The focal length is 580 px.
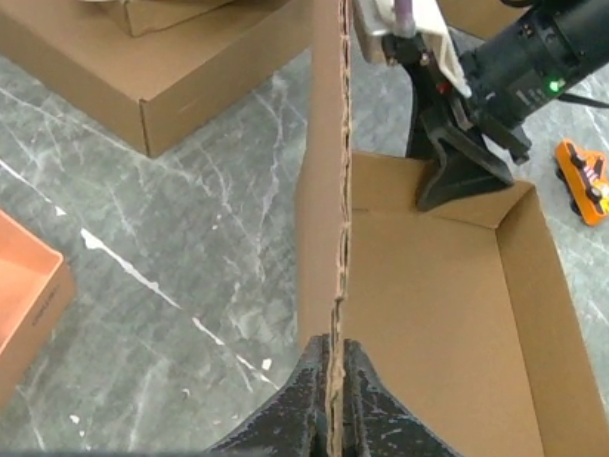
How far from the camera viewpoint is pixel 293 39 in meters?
0.570

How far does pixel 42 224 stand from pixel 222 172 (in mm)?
145

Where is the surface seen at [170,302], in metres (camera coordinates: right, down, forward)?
(-0.097, 0.054, 0.426)

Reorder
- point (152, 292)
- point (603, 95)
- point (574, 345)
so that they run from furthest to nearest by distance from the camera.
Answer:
point (603, 95), point (152, 292), point (574, 345)

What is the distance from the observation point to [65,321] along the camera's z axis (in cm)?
40.9

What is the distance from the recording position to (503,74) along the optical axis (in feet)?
1.187

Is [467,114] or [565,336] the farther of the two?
[565,336]

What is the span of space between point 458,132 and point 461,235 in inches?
5.73

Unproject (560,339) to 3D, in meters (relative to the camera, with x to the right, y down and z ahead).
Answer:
(0.183, 0.079, 0.396)

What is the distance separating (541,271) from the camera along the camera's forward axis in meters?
0.428

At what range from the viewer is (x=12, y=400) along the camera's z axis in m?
0.375

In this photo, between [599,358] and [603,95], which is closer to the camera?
[599,358]

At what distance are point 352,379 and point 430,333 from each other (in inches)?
12.78

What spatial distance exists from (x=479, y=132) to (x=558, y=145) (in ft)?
0.705

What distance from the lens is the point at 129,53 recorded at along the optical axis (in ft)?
1.562

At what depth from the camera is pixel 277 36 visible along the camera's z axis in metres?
0.543

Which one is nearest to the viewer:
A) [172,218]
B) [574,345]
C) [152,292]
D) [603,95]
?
[574,345]

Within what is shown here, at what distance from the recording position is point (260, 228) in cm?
47.2

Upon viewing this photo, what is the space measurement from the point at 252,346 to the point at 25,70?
325mm

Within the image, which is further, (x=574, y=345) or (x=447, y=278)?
(x=447, y=278)

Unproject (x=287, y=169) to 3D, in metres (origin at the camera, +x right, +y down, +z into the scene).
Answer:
(-0.014, -0.050, 0.509)

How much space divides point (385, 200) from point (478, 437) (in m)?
0.195

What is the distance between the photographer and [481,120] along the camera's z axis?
36.2 centimetres
